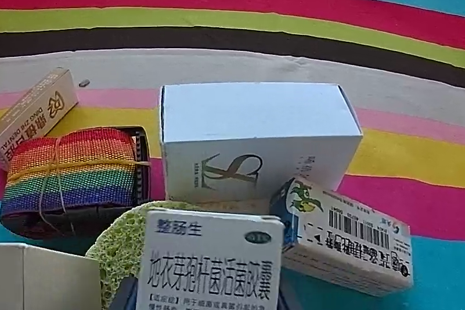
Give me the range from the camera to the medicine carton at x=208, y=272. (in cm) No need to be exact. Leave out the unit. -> 10
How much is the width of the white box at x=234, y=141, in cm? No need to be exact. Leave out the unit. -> 5
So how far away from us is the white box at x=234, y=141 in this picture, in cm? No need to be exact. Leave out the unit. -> 13
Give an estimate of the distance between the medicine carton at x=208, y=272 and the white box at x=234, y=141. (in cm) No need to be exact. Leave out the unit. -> 6
